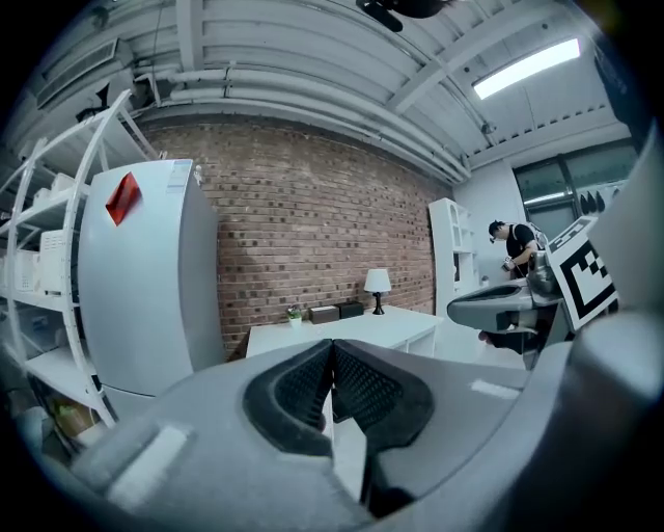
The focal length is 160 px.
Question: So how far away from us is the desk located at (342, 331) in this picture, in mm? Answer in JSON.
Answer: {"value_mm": 911}

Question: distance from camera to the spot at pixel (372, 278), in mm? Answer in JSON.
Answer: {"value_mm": 1187}

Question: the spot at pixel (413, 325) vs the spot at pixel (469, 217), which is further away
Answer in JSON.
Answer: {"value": "spot at pixel (469, 217)"}

